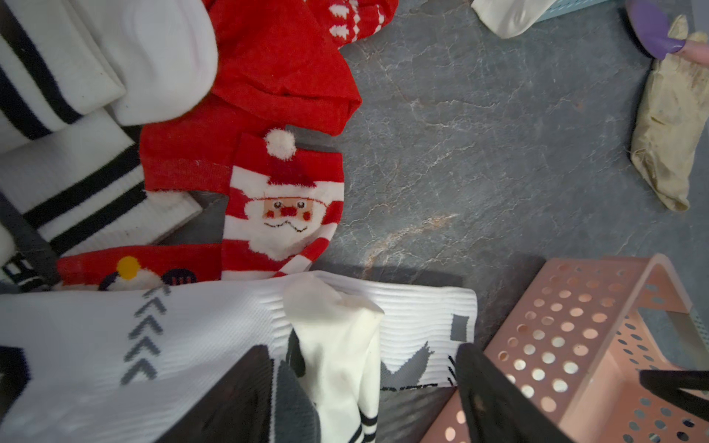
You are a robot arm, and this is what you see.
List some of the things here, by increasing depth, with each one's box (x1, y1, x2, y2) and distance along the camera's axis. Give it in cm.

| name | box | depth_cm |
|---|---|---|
| white sock | [0, 271, 476, 443] | 11.2 |
| white sock | [72, 0, 218, 126] | 12.7 |
| red sock | [57, 244, 221, 291] | 13.7 |
| white sock | [283, 274, 384, 443] | 14.2 |
| white sock | [0, 109, 201, 256] | 14.5 |
| red sock | [140, 94, 273, 194] | 15.1 |
| red sock | [209, 0, 361, 135] | 15.7 |
| red Santa sock | [140, 0, 361, 193] | 15.8 |
| red Santa sock | [222, 129, 344, 280] | 17.0 |
| pink plastic basket | [422, 254, 709, 443] | 18.3 |

